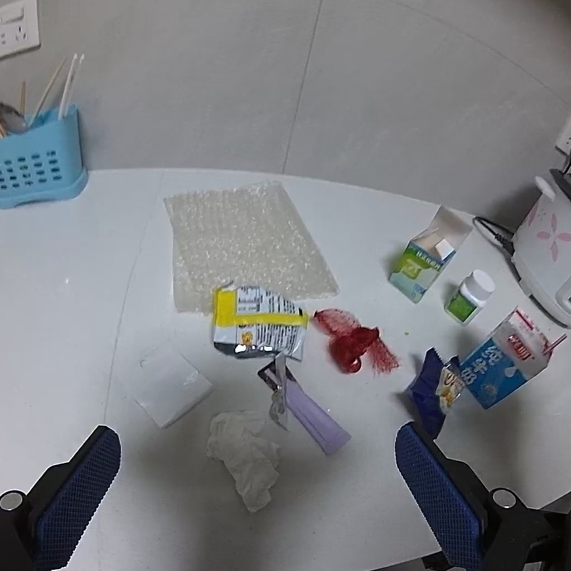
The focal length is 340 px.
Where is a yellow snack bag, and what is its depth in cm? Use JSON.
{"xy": [257, 328], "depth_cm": 32.2}
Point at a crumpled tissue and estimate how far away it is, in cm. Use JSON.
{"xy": [246, 461], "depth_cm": 27.5}
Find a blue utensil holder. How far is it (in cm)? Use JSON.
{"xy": [34, 158], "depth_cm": 36.0}
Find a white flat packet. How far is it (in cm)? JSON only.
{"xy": [173, 386], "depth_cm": 30.3}
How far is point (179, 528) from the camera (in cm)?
23.6
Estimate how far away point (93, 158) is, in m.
0.46
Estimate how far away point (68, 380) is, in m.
0.29
